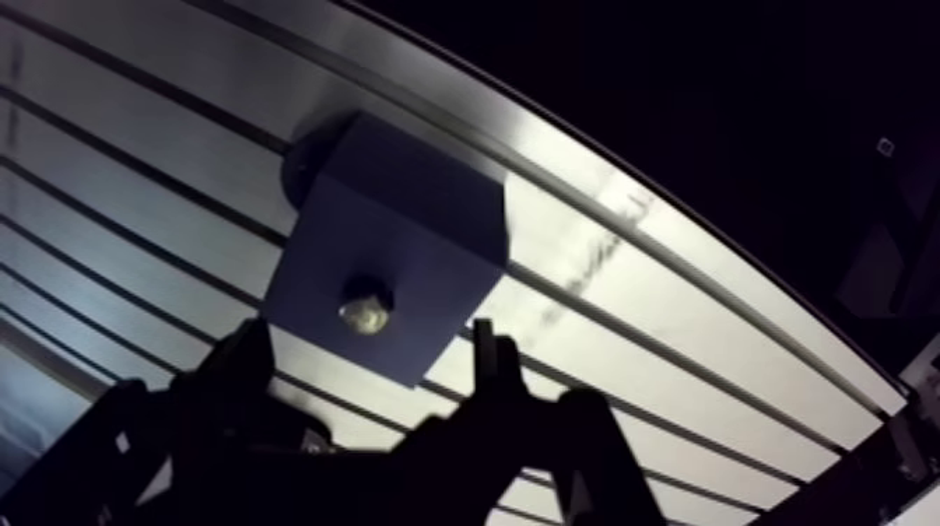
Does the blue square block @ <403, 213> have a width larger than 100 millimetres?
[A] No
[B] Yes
[A] No
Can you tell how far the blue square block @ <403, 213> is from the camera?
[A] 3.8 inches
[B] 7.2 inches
[B] 7.2 inches
